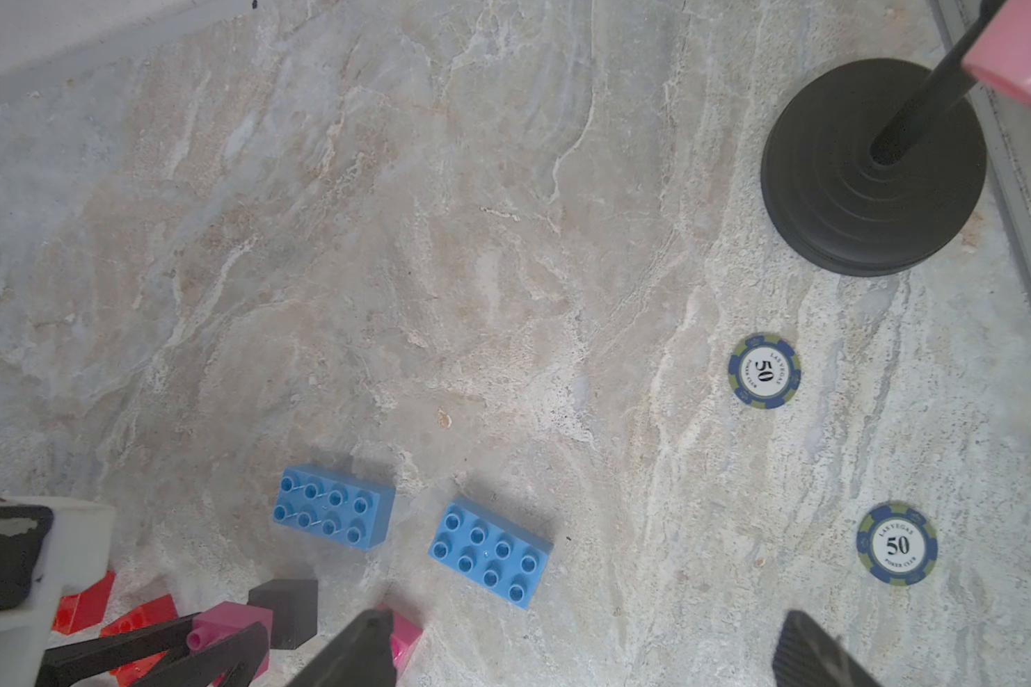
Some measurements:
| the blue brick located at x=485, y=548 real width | 3.6 centimeters |
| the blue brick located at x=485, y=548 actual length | 6.3 centimeters |
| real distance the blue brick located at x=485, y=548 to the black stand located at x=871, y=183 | 28.4 centimeters |
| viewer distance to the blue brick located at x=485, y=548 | 26.5 centimeters |
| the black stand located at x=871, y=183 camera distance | 25.5 centimeters |
